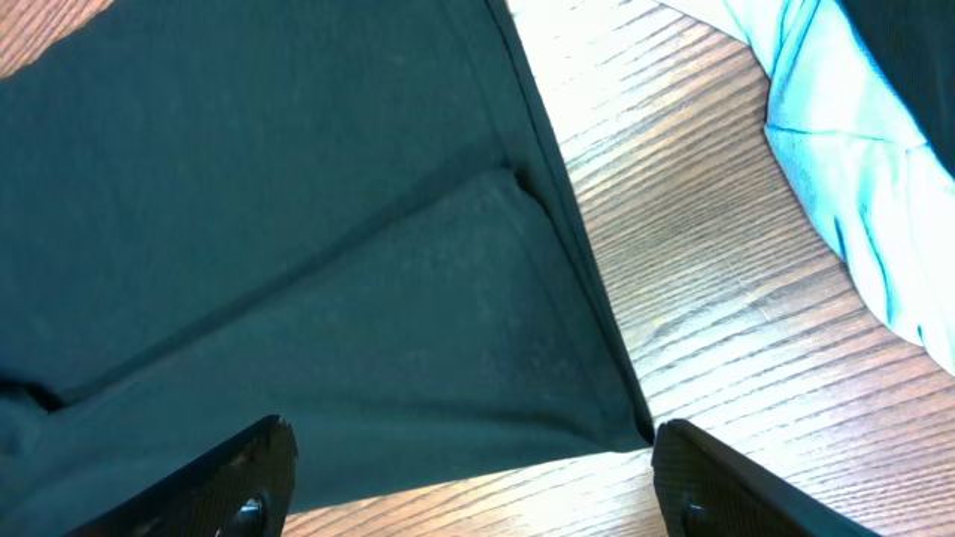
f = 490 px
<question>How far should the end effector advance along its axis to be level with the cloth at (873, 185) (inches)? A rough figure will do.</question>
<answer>4 inches ahead.</answer>
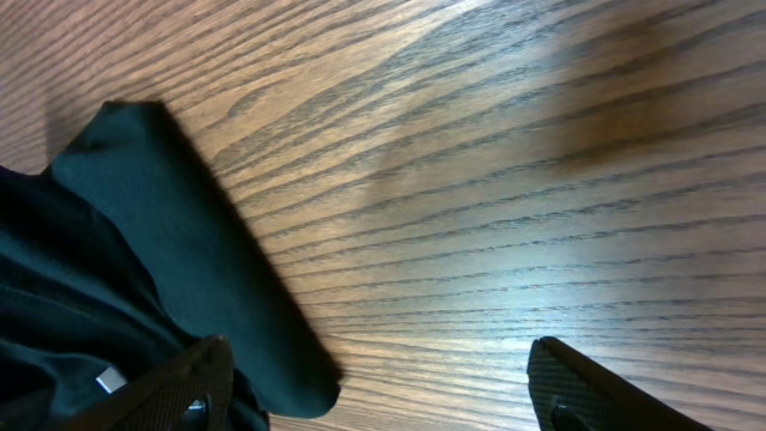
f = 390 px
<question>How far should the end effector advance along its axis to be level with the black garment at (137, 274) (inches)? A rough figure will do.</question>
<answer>3 inches ahead.</answer>
